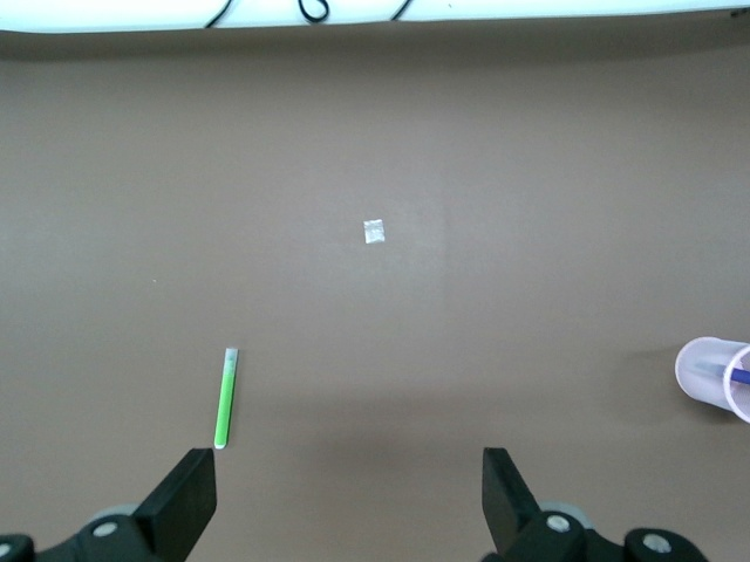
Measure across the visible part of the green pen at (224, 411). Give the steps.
Real size ~ 13.5 cm
Opposite edges: (220, 449), (232, 348)
Apparent size = sqrt((232 - 220)**2 + (449 - 348)**2) = 102 px
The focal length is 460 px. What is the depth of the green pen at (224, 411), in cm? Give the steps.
Depth = focal length * real size / apparent size = 460 * 13.5 / 102 = 60.9 cm
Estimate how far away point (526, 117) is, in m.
0.587
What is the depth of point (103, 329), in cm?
61.4
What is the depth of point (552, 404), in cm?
57.8
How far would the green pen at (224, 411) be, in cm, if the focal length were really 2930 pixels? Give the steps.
Depth = focal length * real size / apparent size = 2930 * 13.5 / 102 = 387.8 cm
